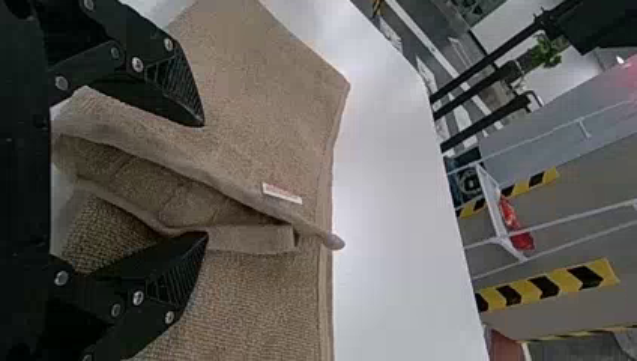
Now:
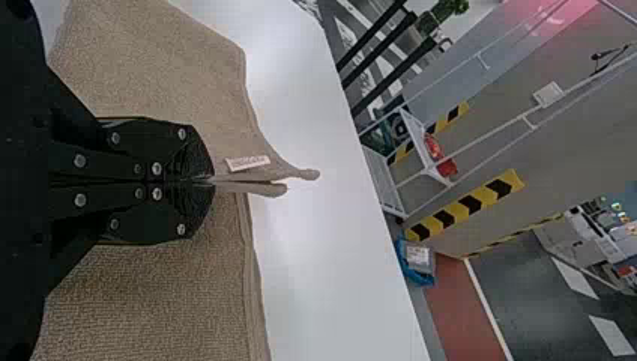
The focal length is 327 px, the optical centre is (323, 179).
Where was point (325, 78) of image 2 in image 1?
[426, 146]
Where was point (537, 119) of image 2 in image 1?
out of view
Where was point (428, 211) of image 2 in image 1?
[490, 282]
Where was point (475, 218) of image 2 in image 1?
[548, 304]
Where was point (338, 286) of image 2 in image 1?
out of view
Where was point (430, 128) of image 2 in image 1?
[506, 190]
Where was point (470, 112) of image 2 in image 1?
[559, 181]
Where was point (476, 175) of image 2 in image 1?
[558, 255]
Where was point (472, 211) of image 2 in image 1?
[545, 295]
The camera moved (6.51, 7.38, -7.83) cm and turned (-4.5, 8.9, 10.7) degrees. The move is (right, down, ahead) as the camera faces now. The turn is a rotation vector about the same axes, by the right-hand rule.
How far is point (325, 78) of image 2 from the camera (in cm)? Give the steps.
Match in image 1: (426, 146)
Lens distortion: small
Corrected for the turn = (426, 146) rotated by (4.5, -8.9, -10.7) degrees = (364, 108)
Parallax in x = 364 - 325 = 39 px
Pixels from centre = 364 - 323 = 41 px
Depth = (focal length * move right - pixels from centre * move ahead) / parallax = (327 * 6.51 - 41 * (-7.83)) / 39 = (2128.77 - (-321.03)) / 39 = 2449.8 / 39 = 62.8 cm
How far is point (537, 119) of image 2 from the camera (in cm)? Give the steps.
Match in image 1: out of view, so can't triangulate
Depth by eye ~ 184.9 cm
